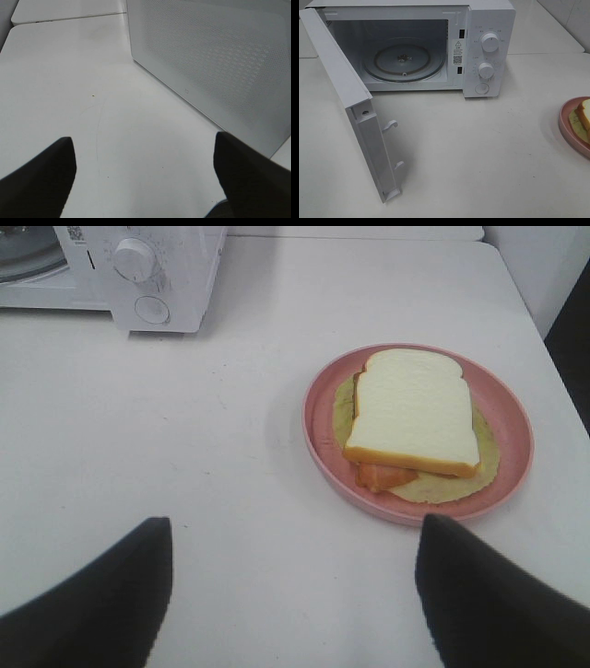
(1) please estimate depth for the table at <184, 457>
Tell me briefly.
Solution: In this image, the depth of the table at <184, 457> is roughly 43.5 centimetres.
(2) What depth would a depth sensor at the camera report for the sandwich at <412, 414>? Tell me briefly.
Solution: From where the picture was taken, the sandwich at <412, 414> is about 39.8 centimetres away.
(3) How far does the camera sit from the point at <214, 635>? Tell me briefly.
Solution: The z-distance from the camera to the point at <214, 635> is 33.5 centimetres.
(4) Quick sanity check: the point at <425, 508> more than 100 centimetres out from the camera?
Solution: No
